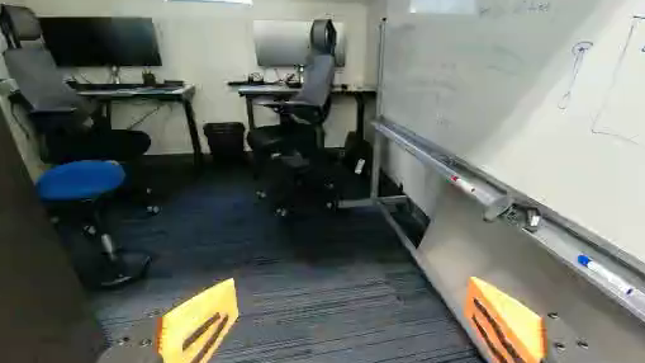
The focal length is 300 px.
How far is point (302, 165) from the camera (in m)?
2.247
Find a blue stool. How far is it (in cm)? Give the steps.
Location: (76, 185)
Endpoints: (75, 163), (113, 287)
Span in the image = sqrt((113 - 75)^2 + (287 - 163)^2) = 130 px
True span: about 60.0 cm
Distance = focal length * true span / span in the image = 300 * 60.0 / 130 = 138.5 cm
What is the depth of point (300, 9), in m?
2.789
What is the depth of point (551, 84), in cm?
74.8
